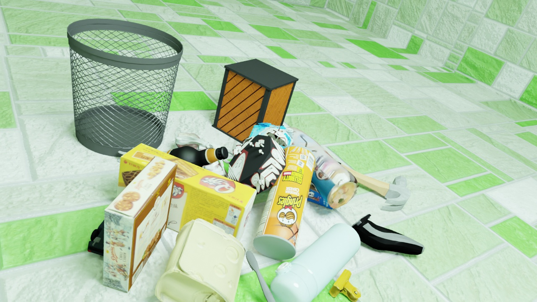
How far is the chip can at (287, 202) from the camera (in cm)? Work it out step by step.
Edge pixels: (297, 146), (271, 258)
True span across the line of sight ≈ 21.6 cm
Span in pixels = √((297 − 271)² + (258 − 146)²) = 115 px
Focal length ≈ 380 px
Depth = focal length × true span ÷ span in pixels = 380 × 21.6 ÷ 115 = 71.4 cm
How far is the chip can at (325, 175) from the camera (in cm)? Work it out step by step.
Edge pixels: (292, 136), (355, 193)
True span across the line of sight ≈ 18.8 cm
Span in pixels = √((355 − 292)² + (193 − 136)²) = 85 px
Depth = focal length × true span ÷ span in pixels = 380 × 18.8 ÷ 85 = 84.0 cm
